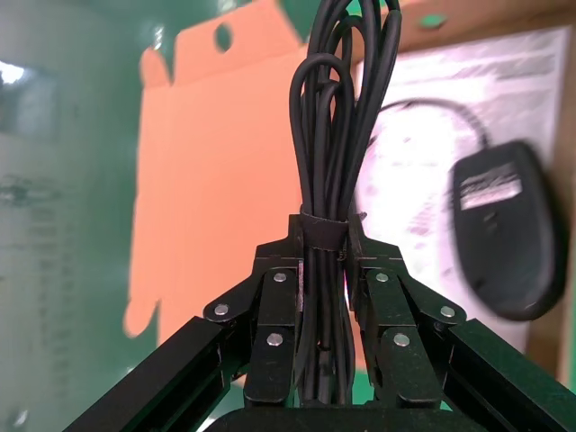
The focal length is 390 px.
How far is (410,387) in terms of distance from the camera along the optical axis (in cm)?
8.0

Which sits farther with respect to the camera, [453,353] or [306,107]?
[306,107]

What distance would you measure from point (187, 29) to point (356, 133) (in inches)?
14.79

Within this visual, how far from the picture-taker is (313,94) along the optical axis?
14.8 centimetres

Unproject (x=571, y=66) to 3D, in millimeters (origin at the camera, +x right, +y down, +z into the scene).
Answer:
(156, -83, 209)

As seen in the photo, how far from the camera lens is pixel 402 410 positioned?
7.0 centimetres

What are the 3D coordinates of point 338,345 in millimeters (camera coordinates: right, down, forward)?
(20, 50, 149)

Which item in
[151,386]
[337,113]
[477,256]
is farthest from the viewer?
[477,256]

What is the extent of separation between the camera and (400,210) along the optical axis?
27.5 centimetres

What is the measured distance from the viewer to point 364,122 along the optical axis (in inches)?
5.59

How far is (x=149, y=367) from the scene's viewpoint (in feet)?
0.29

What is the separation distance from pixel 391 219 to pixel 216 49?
0.856 ft

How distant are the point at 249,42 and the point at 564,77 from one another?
26.6 cm

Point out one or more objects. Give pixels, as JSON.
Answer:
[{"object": "data cable", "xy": [330, 162]}]

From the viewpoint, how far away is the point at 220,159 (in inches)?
15.62

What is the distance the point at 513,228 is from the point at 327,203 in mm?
123

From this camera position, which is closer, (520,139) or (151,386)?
(151,386)

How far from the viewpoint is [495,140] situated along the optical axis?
23.4cm
